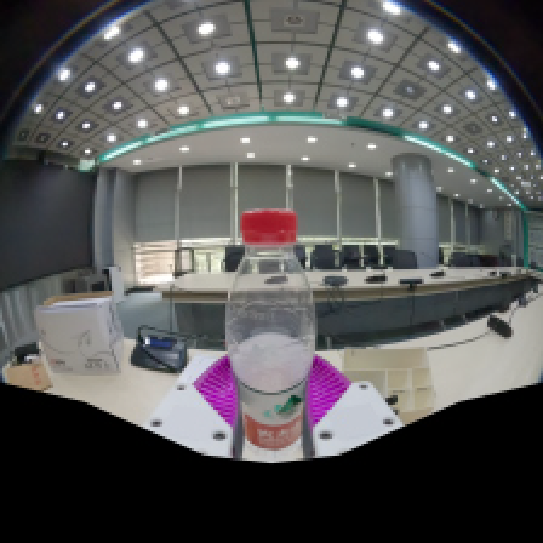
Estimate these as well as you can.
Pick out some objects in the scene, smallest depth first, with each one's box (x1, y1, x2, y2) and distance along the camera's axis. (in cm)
1. black office chair: [393, 250, 417, 269]; 299.6 cm
2. black office chair: [223, 245, 245, 272]; 451.0 cm
3. black office chair: [310, 245, 342, 269]; 467.7 cm
4. black office chair: [172, 247, 194, 279]; 476.5 cm
5. black office chair: [293, 245, 308, 269]; 484.5 cm
6. black office chair: [342, 245, 364, 269]; 490.1 cm
7. black office chair: [383, 245, 395, 267]; 522.9 cm
8. black office chair: [364, 245, 381, 267]; 530.9 cm

